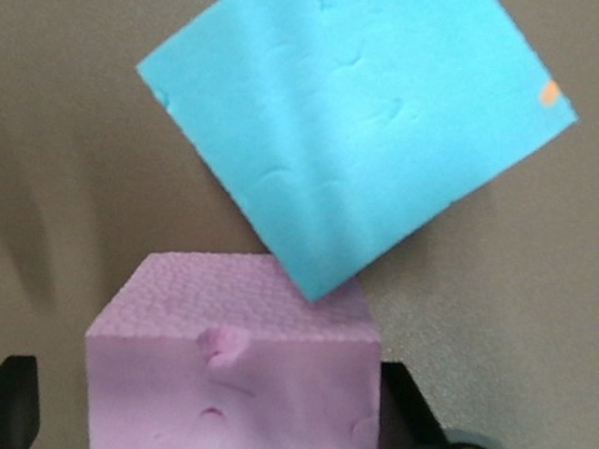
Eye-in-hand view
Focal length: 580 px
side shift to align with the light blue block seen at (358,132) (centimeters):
3 right
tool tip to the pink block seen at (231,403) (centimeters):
6
